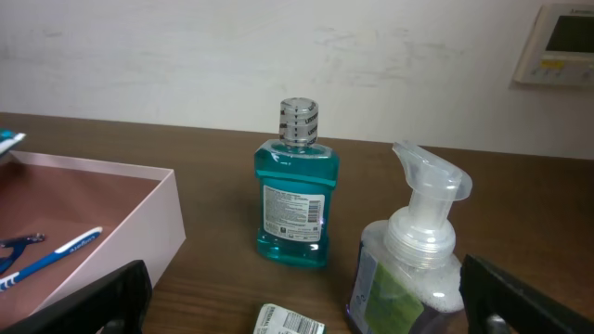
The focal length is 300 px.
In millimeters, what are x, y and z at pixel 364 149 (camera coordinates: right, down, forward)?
(136, -31, 586)

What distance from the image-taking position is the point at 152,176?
30.7 centimetres

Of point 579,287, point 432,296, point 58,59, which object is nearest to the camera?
point 432,296

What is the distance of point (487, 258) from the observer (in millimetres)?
346

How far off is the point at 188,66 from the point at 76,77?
24.7 cm

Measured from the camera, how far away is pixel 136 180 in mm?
313

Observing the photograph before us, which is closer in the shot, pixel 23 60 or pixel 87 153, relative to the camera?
pixel 87 153

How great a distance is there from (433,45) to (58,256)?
0.61m

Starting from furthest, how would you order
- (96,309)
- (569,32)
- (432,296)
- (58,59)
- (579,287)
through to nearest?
(58,59)
(569,32)
(579,287)
(432,296)
(96,309)

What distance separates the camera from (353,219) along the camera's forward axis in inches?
15.68

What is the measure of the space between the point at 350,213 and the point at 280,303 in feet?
0.55

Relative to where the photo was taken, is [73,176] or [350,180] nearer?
[73,176]

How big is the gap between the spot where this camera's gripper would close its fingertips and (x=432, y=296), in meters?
0.12

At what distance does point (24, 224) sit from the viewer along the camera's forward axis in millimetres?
352

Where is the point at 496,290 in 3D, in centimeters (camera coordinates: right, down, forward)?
(5.2, 3.2, 7.7)

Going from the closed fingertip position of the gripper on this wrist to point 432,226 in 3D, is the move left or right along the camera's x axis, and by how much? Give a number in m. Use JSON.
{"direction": "right", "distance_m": 0.083}

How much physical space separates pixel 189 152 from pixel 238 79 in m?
0.17

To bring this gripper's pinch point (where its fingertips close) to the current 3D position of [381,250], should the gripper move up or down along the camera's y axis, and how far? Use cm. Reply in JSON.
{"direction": "down", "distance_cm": 2.3}

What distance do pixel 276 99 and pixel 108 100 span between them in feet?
1.19

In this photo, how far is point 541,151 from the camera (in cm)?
59.8

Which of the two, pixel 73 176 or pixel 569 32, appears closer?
pixel 73 176

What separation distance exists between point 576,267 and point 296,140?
35.9 centimetres

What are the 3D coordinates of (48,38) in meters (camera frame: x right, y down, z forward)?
(-0.480, -0.249, 0.582)

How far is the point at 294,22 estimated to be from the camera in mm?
529

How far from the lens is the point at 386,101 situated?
1.907 ft

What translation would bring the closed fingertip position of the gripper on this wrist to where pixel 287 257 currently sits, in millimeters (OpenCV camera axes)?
(-7, 61, 222)

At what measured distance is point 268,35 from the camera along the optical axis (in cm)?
54.3
